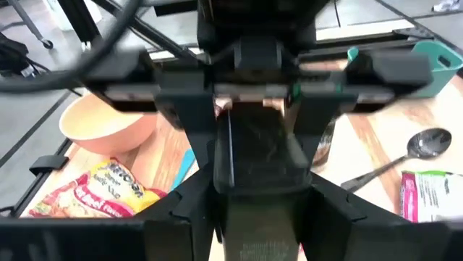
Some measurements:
1. Are my jaws positioned on the left of the orange bowl at pixel (126, 130)? Yes or no?
No
2. To put the orange bowl at pixel (126, 130) where the metal spoon at pixel (428, 144) is, should it go right or left in the photo?
Right
3. If the gripper moves 10 inches straight forward, do its fingertips overshoot the position level with the metal spoon at pixel (428, 144)? Yes or no?
Yes
